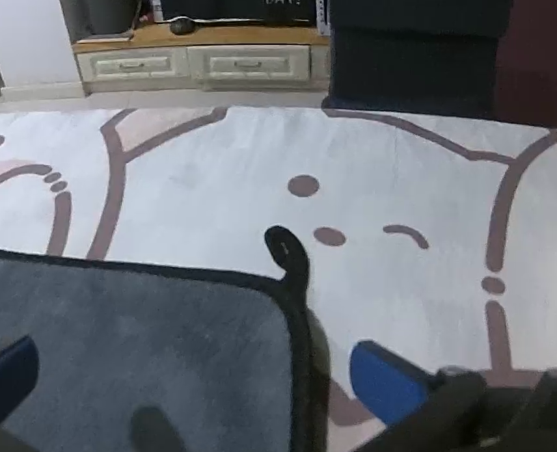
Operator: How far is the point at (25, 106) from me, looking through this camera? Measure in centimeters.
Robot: Approx. 197.6 centimeters
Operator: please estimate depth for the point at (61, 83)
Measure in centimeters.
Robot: Approx. 197.8 centimeters
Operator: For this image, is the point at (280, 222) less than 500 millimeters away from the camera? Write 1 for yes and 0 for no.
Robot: 1
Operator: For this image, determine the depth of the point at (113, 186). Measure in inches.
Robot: Approx. 12.1 inches
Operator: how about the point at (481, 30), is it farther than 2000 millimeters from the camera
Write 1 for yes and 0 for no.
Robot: 0
